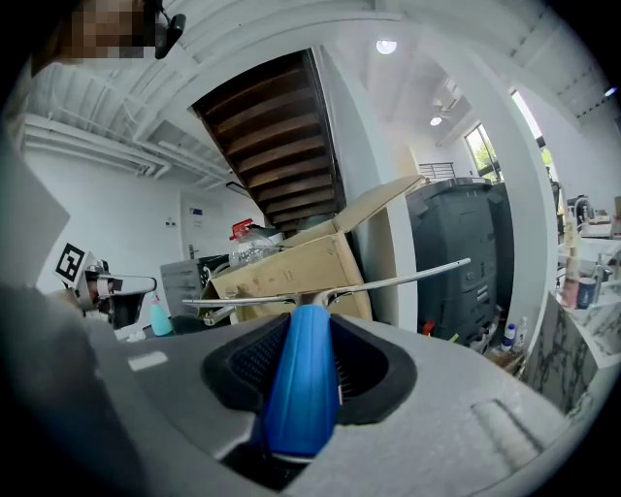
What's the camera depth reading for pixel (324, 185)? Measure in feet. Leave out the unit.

6.5

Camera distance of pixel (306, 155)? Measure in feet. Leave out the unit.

5.4

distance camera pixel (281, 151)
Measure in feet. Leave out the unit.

5.1

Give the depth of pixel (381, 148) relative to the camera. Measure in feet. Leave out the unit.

1.8

